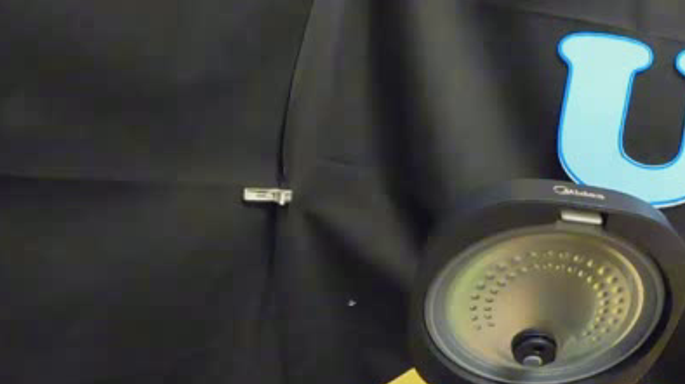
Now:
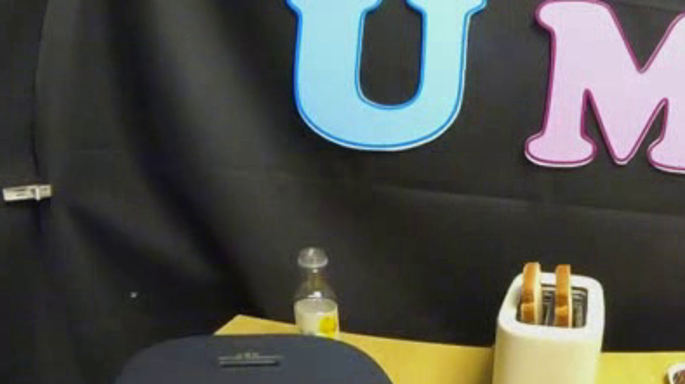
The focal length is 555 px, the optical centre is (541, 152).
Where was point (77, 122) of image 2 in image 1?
[327, 135]
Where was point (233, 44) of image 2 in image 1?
[499, 84]
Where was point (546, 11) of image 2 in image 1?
out of view
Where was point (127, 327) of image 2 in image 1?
[340, 333]
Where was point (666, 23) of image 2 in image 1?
out of view
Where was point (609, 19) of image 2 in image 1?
out of view
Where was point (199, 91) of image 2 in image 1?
[461, 125]
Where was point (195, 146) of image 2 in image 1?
[451, 177]
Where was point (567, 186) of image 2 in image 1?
out of view
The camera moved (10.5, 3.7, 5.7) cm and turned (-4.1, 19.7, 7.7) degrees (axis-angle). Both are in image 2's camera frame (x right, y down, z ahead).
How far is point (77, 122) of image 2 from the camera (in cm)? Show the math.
Match in image 1: (327, 135)
Lens distortion: too large to triangulate
Depth ~ 75.3 cm
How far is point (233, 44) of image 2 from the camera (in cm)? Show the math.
Match in image 1: (499, 84)
Lens distortion: too large to triangulate
Depth ~ 83.0 cm
